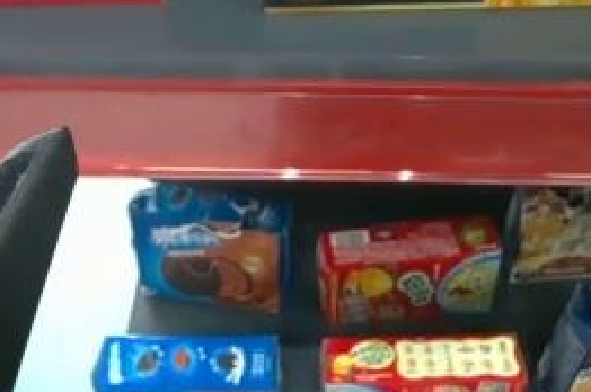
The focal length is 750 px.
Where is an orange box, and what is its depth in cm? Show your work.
Location: (407, 384)
Endpoints: (324, 387), (527, 382)
Apparent span = sqrt((527 - 324)^2 + (387 - 382)^2) = 203 px
Real span ≈ 14.8 cm
Depth = focal length * real span / apparent span = 750 * 14.8 / 203 = 54.7 cm
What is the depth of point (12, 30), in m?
0.302
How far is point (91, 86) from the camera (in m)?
0.286
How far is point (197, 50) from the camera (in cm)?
29.0
